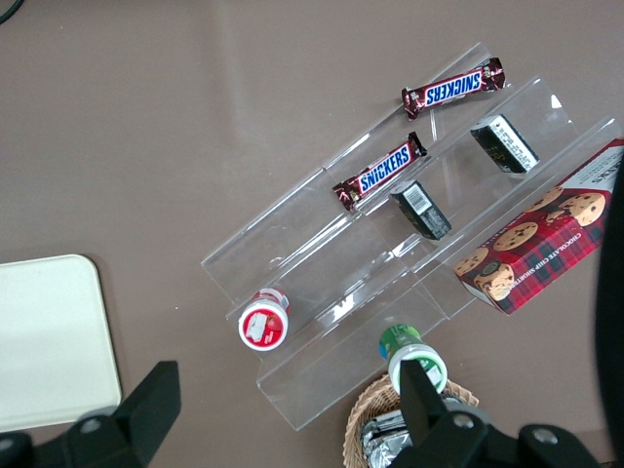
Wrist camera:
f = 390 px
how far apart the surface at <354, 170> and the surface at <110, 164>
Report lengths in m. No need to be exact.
The distance is about 0.36 meters.
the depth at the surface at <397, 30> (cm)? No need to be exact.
I'd estimate 56 centimeters.
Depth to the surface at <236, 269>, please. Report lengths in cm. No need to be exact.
That's 59 centimeters.
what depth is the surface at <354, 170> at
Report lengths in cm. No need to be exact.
Looks like 57 centimeters.
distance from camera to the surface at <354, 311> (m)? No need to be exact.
Roughly 0.51 meters.
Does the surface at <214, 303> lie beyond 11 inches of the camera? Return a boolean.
true
